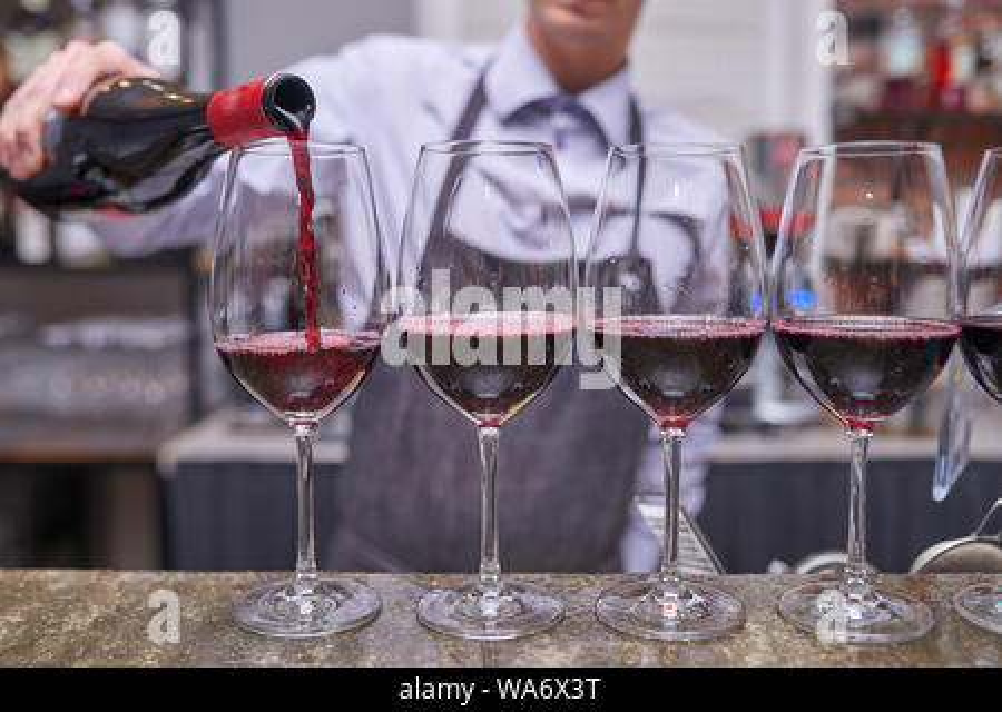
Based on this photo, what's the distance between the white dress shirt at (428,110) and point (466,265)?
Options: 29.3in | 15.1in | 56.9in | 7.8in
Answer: 29.3in
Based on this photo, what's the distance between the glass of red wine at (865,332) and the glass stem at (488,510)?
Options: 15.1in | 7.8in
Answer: 7.8in
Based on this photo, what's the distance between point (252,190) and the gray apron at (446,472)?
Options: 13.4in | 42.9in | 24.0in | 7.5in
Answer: 24.0in
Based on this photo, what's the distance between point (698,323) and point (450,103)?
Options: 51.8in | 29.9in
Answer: 29.9in
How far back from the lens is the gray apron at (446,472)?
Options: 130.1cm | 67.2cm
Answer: 130.1cm
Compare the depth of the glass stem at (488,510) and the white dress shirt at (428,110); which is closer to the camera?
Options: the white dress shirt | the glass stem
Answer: the glass stem
